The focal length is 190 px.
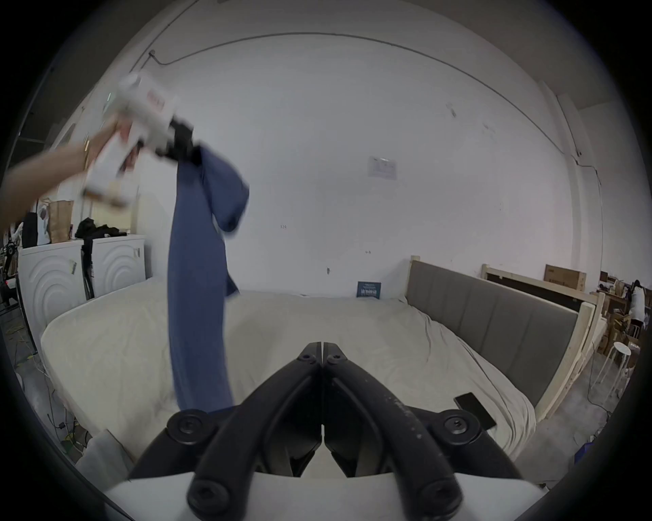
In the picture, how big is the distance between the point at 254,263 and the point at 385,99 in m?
1.707

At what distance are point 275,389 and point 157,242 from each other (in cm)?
191.0

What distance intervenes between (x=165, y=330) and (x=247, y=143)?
1.329 m

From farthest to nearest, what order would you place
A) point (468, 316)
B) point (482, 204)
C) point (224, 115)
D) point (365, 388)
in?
point (482, 204)
point (224, 115)
point (468, 316)
point (365, 388)

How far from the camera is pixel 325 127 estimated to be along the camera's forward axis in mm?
1215

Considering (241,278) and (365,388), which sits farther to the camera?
(241,278)

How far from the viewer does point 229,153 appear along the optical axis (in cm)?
120.5

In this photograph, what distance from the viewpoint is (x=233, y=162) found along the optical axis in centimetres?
121.9

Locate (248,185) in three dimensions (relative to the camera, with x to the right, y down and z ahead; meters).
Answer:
(-0.561, -0.547, 1.252)

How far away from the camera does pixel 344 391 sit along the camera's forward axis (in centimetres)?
6.8

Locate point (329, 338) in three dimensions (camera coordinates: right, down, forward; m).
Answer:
(0.012, 0.313, 0.741)

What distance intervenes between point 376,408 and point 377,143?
1561mm

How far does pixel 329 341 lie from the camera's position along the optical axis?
2.356ft

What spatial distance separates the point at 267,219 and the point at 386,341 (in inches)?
42.16

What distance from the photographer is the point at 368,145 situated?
1.247 m

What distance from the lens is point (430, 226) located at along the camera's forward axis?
1.343 m

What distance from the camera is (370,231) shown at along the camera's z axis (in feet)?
4.368

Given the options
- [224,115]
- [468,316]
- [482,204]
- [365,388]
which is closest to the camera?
[365,388]

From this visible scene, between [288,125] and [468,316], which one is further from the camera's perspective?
[288,125]

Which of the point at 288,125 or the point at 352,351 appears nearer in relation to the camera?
the point at 352,351

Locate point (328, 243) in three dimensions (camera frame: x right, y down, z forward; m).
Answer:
(0.014, -0.125, 1.329)

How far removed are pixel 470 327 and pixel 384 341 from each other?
0.363m

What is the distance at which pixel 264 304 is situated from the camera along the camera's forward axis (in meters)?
1.027
